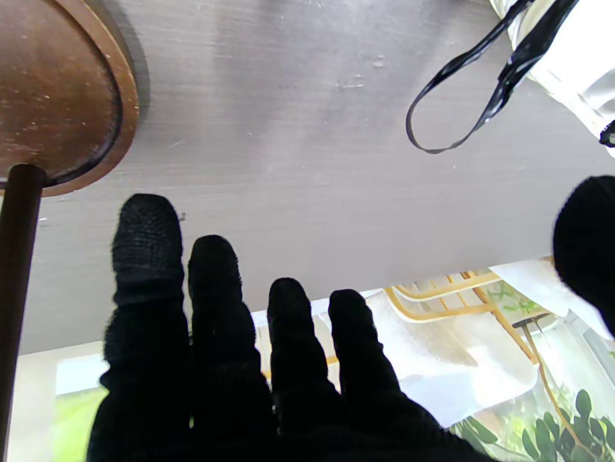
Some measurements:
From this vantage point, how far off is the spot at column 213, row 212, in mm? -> 264 mm
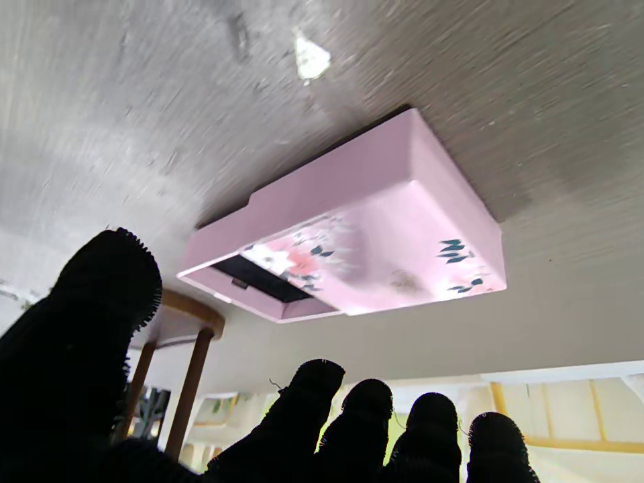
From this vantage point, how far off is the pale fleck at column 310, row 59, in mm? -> 123 mm
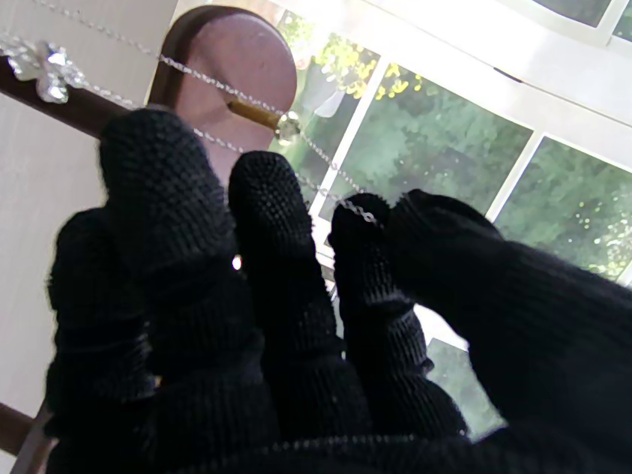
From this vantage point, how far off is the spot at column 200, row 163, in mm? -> 74 mm
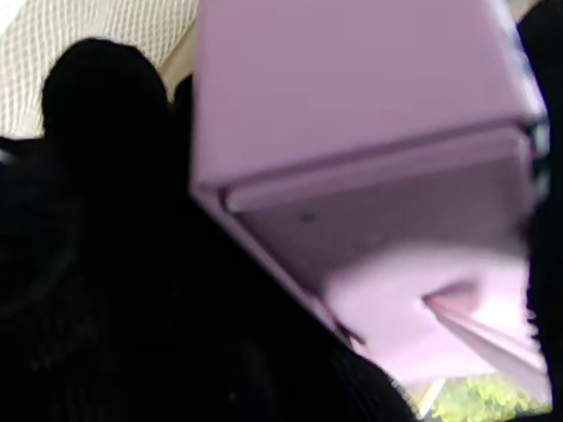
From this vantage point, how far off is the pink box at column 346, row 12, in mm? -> 75 mm
